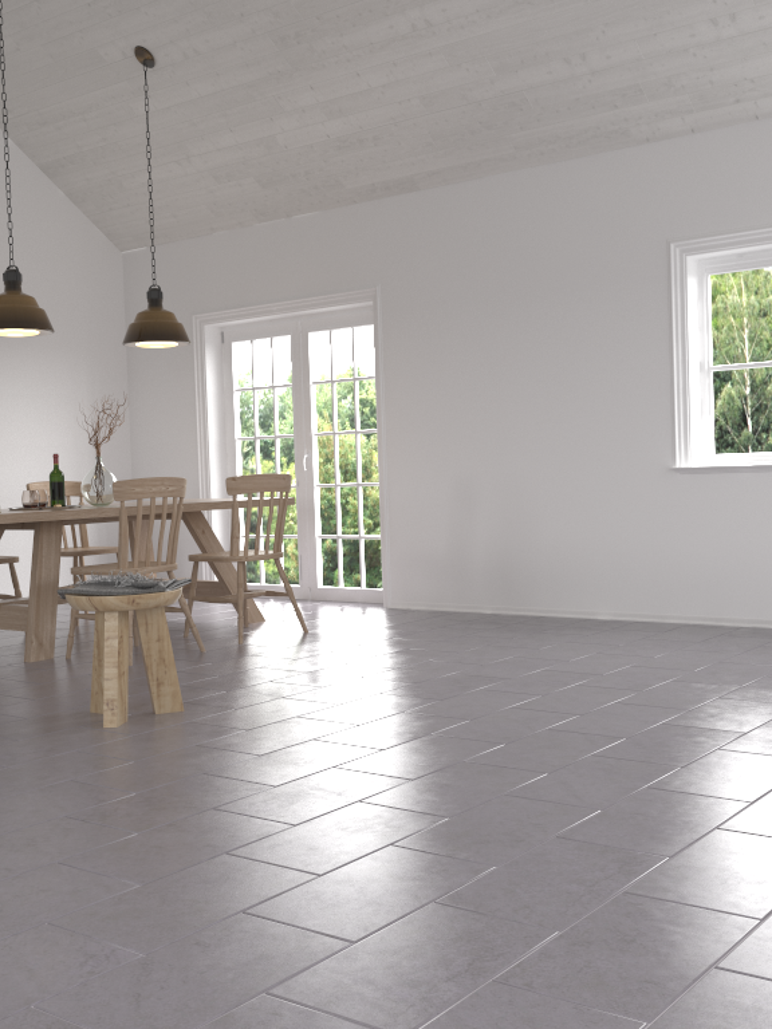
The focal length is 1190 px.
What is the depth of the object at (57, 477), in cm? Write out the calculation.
Edge pixels: (56, 453), (57, 506)
Physical size ≈ 29.9 cm
Size in pixels = √((57 − 56)² + (506 − 453)²) = 53 px
Distance = focal length × physical size ÷ size in pixels = 1190 × 29.9 ÷ 53 = 671.3 cm
